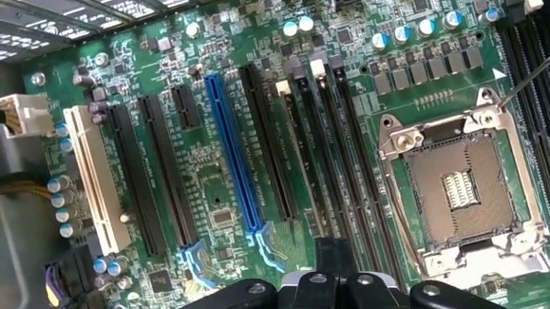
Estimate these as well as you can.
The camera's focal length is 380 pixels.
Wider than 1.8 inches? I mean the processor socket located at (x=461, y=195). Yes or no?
yes
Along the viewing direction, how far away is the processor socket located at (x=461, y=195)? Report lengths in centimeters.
21 centimeters
